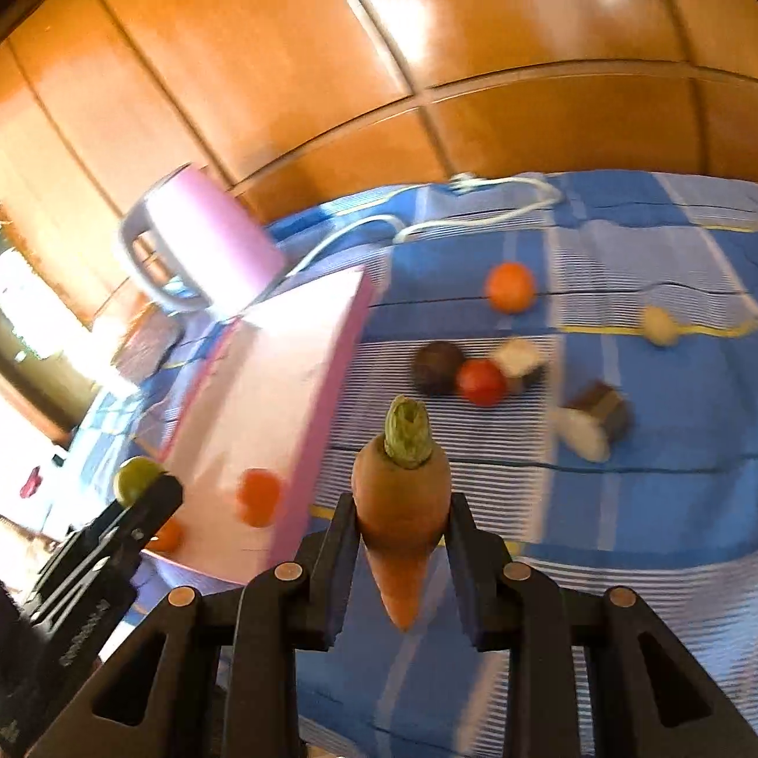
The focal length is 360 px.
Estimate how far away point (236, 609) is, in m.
0.067
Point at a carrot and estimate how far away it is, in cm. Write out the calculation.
Location: (400, 508)
Opposite edges: (358, 522), (450, 503)
Apparent size = √((450 − 358)² + (522 − 503)²) = 94 px
True size ≈ 2.8 cm
Depth = focal length × true size ÷ apparent size = 360 × 2.8 ÷ 94 = 10.7 cm
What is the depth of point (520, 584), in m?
0.071
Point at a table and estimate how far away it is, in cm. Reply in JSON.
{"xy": [701, 467], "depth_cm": 13.2}
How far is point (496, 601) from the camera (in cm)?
6.8
